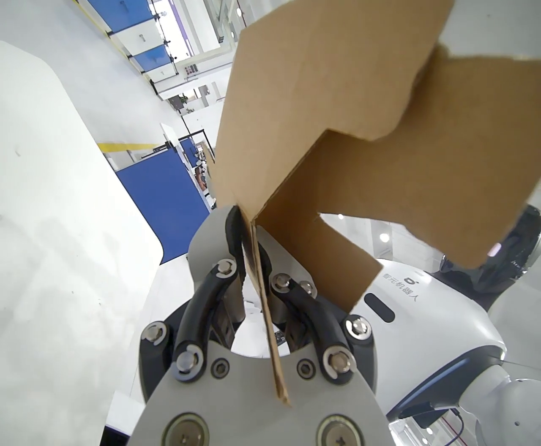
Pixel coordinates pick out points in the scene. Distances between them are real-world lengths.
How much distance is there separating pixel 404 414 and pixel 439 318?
185 millimetres

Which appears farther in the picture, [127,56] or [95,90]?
[127,56]

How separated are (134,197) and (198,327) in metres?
1.290

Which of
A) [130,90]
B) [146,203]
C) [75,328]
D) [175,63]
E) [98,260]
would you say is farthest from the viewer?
[175,63]

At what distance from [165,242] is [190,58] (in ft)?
21.270

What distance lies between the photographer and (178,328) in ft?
0.249

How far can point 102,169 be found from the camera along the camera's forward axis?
523 millimetres

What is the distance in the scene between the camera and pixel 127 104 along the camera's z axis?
3.288 metres

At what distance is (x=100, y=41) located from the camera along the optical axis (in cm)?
310.3

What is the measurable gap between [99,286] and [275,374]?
1.396ft

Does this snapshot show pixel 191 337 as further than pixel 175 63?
No

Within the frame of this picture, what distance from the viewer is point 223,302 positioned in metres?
0.085

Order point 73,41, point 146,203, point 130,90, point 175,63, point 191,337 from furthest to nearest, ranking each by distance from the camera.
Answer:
point 175,63 > point 130,90 > point 73,41 > point 146,203 > point 191,337

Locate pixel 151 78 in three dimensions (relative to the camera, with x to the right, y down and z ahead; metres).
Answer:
(-3.065, -4.103, 5.270)

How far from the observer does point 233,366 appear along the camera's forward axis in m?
0.059

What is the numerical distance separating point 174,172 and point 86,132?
62.4 centimetres

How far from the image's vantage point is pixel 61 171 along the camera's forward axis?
374 millimetres

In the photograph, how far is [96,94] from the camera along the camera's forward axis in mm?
2332

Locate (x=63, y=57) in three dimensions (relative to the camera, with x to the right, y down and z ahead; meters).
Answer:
(-2.076, -1.773, 1.832)

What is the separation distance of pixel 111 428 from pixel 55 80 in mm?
967

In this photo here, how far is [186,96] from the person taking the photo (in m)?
6.202

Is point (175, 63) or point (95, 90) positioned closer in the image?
point (95, 90)

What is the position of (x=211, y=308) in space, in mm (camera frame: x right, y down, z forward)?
(-20, 31, 77)
